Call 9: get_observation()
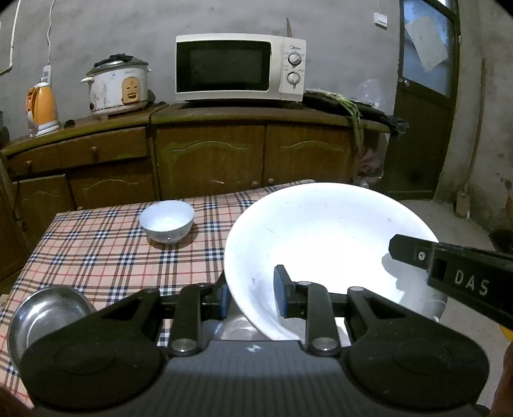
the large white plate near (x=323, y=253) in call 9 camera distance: 19.6 cm
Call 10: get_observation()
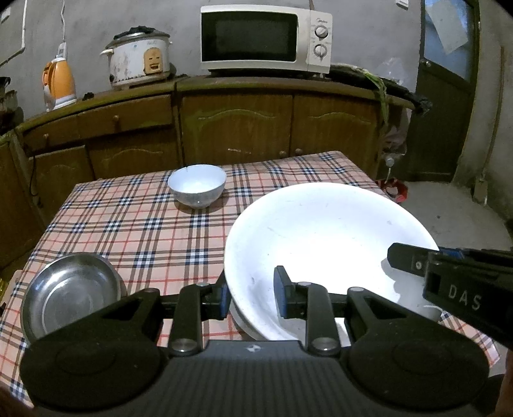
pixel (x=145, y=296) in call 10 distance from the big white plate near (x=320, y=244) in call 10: 15.2 cm
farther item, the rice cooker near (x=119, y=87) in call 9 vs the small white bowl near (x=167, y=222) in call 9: the rice cooker
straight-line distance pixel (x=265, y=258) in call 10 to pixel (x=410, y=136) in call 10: 178.8 cm
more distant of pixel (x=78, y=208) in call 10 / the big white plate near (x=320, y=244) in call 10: pixel (x=78, y=208) in call 10
